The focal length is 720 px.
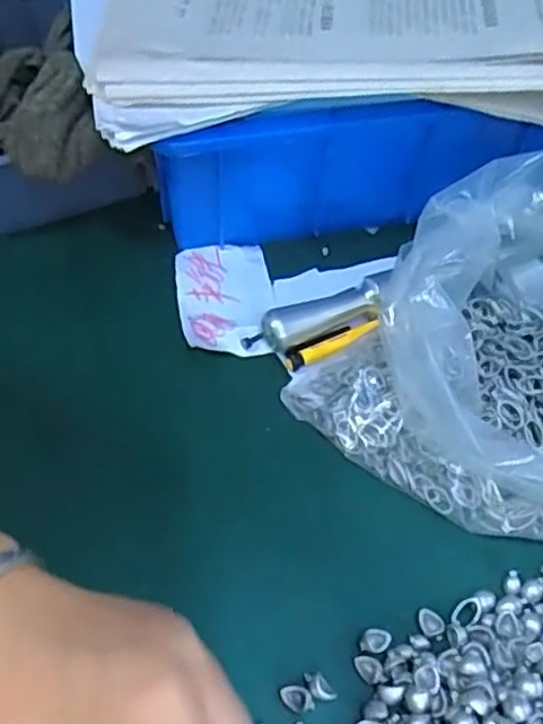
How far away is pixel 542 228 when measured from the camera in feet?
1.153

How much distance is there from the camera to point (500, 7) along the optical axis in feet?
1.150

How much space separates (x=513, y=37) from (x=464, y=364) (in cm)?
14.4

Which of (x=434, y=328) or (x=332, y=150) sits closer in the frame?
(x=434, y=328)

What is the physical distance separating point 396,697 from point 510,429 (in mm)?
132

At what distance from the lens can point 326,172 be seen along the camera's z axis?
0.391 m

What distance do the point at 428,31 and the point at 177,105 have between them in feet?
0.390

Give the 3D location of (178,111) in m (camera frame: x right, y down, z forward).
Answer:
(-0.042, -0.112, 0.341)

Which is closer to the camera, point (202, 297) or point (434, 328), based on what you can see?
point (434, 328)

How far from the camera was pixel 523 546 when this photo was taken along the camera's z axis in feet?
1.055

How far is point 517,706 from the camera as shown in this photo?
25.8cm

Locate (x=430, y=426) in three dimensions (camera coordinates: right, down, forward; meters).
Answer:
(0.074, 0.031, 0.333)

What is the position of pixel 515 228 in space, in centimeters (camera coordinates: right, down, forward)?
(11.7, -6.2, 35.7)

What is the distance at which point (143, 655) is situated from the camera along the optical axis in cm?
20.9

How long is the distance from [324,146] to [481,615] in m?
0.236

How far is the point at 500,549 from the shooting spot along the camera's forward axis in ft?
1.048

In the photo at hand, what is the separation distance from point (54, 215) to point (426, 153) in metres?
0.210

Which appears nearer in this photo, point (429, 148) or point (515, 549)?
point (515, 549)

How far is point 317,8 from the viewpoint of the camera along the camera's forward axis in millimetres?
362

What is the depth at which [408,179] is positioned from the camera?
0.410m

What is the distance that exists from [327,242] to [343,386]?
0.353 ft
